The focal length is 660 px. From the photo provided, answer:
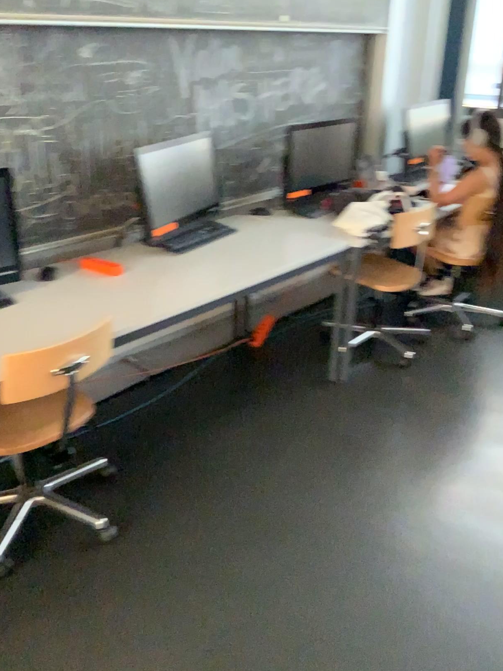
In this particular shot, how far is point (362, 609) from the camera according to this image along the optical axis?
202 cm

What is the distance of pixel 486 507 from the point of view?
2467mm

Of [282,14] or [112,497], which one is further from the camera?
[282,14]

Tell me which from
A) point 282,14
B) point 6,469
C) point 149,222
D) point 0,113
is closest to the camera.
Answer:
point 0,113

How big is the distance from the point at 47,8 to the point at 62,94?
34 cm

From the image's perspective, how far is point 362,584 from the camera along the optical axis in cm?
211

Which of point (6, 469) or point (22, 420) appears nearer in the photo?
point (22, 420)

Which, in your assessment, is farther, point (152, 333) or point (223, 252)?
point (223, 252)

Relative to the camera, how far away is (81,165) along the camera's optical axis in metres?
2.69

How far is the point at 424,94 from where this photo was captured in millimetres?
4435

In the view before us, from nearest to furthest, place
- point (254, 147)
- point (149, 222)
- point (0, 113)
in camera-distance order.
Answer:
point (0, 113) → point (149, 222) → point (254, 147)

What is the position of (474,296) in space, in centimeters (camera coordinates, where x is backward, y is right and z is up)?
(-411, 139, 24)

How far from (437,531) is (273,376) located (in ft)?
4.04

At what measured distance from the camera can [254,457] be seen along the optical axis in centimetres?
272

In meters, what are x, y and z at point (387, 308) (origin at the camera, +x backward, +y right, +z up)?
(-3.62, 0.75, 0.15)

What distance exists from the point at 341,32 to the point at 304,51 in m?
0.29

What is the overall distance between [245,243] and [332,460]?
3.33 ft

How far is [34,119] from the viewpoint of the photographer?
2460 millimetres

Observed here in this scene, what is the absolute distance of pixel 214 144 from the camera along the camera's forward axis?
321 cm

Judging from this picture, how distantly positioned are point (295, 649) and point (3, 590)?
90cm

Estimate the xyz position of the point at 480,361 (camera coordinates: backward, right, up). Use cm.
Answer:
(-354, 122, -14)

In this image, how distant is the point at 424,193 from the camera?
344cm

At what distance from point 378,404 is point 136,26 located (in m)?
1.96
